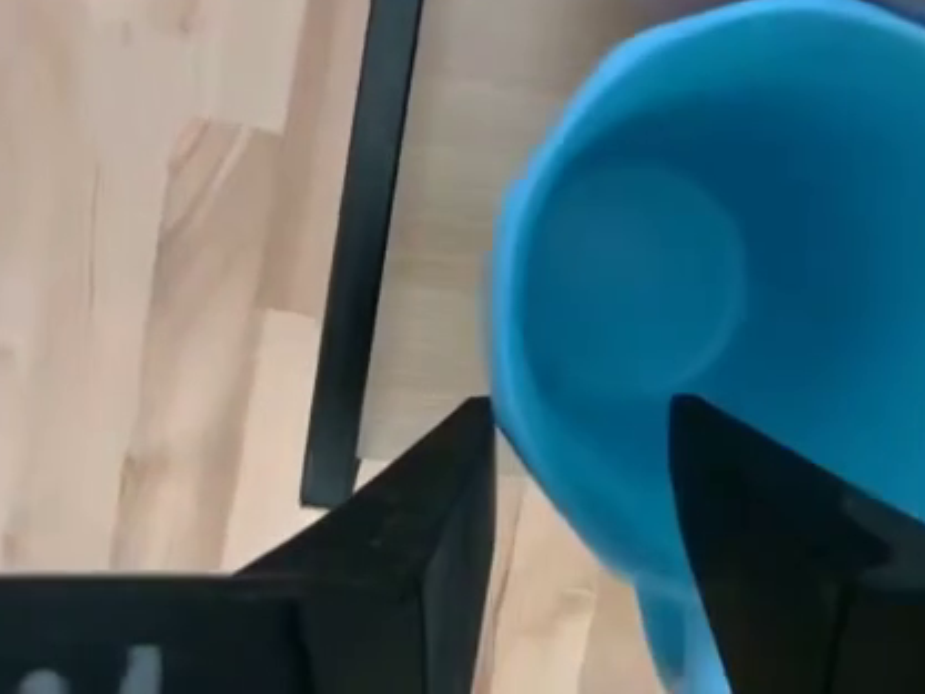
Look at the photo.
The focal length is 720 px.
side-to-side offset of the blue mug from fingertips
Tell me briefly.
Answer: Roughly 4.6 cm to the right for the blue mug.
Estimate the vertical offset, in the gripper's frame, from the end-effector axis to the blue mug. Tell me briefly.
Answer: Target offset 1.5 cm up.
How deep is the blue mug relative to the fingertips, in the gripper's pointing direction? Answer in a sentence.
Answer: That'd be 5.1 cm.
